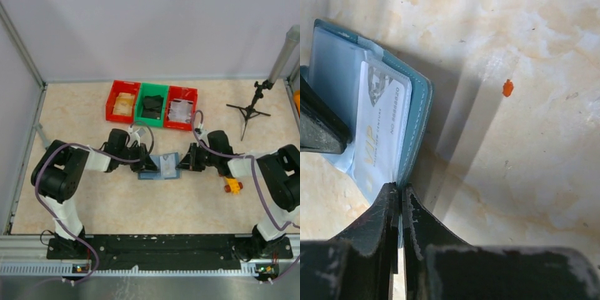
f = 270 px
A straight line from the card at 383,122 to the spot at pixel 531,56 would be 77 millimetres long.
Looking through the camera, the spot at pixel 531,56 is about 117 millimetres away.
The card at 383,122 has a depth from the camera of 143 millimetres.
